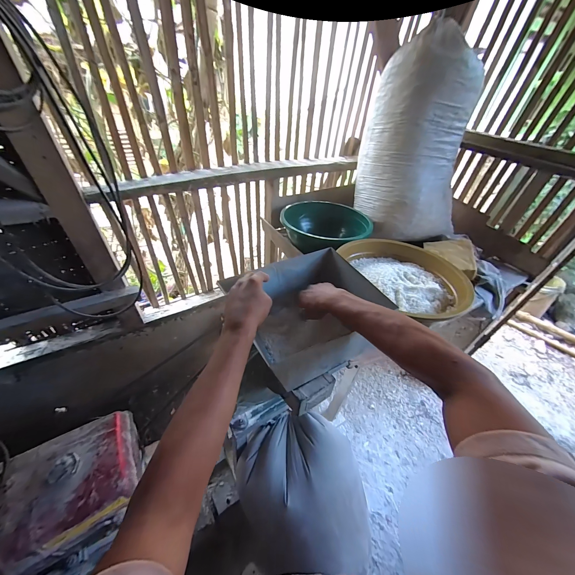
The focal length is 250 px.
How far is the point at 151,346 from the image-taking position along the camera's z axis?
1.298 meters

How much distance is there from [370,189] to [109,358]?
1465 millimetres

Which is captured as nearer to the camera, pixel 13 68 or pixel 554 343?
pixel 13 68

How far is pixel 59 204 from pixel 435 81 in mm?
1247

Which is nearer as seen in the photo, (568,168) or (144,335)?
(568,168)

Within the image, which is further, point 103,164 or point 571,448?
point 571,448

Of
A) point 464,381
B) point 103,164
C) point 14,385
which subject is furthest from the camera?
point 14,385

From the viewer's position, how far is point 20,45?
51.5 cm

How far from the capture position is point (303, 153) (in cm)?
114.1

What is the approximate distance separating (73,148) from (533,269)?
165.8 cm

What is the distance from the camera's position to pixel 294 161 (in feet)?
3.651

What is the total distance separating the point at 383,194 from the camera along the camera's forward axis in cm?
99.3

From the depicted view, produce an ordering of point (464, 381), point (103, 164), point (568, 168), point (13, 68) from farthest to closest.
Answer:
1. point (568, 168)
2. point (103, 164)
3. point (13, 68)
4. point (464, 381)

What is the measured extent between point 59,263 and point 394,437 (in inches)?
67.17

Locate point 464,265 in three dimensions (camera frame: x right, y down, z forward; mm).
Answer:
(646, -81, 913)

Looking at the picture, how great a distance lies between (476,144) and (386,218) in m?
0.565

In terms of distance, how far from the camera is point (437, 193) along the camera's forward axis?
99.3 centimetres

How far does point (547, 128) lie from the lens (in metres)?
0.906

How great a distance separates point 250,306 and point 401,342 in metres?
0.226

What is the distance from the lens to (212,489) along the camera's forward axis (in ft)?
3.381

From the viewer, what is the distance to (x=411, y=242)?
3.575 feet

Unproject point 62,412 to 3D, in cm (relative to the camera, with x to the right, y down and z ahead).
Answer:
(-112.8, 63.0, 125.6)

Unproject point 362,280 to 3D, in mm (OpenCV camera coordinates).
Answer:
(166, -16, 549)
